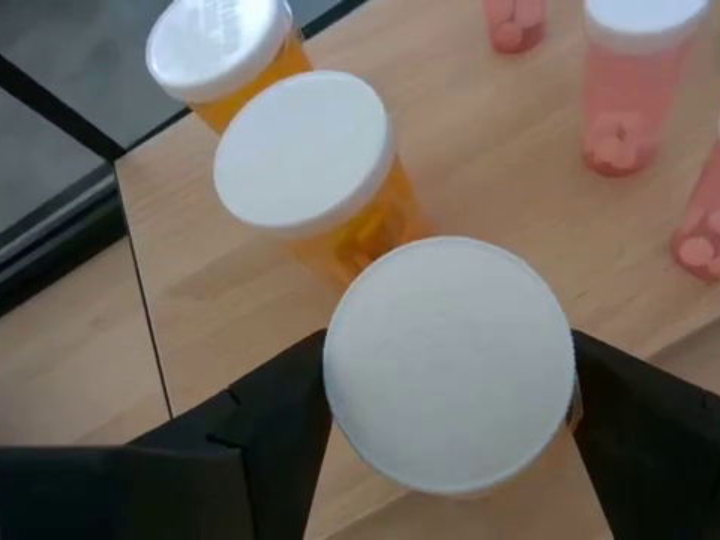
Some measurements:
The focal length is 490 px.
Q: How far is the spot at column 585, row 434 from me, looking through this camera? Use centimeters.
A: 8.8 cm.
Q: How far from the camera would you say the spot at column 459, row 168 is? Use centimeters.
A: 17.7 cm.
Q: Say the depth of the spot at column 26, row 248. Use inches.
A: 11.8 in.
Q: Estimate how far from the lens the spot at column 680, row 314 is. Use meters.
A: 0.133 m.
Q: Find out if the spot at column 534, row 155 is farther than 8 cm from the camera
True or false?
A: True.
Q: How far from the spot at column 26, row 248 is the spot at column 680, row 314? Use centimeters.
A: 33.4 cm.
